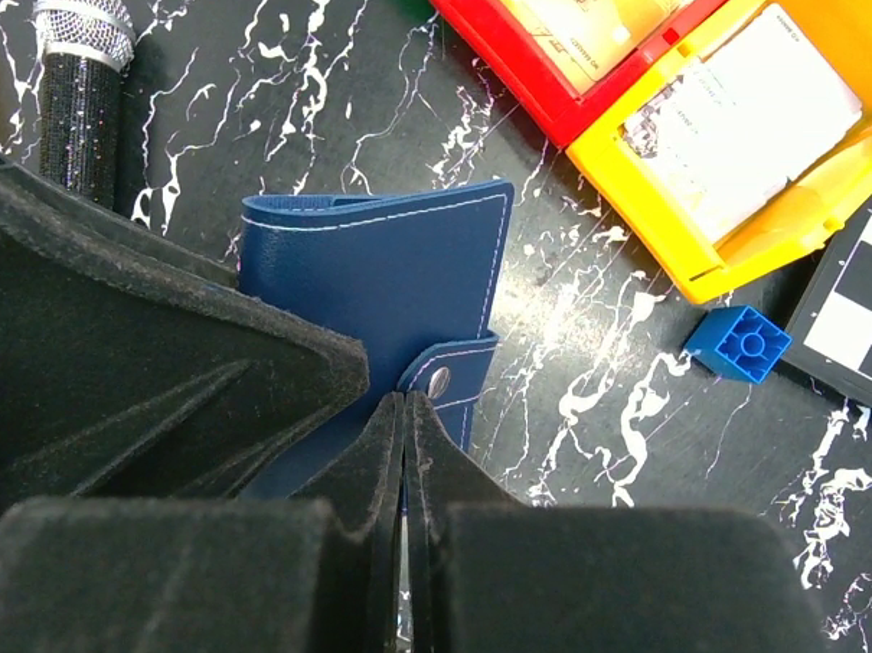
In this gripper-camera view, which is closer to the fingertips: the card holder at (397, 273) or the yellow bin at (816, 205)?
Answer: The card holder
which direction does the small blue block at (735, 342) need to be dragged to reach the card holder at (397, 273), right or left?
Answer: Left
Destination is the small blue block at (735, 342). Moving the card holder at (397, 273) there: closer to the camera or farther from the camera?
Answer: Farther
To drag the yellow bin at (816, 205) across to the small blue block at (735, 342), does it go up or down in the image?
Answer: Down
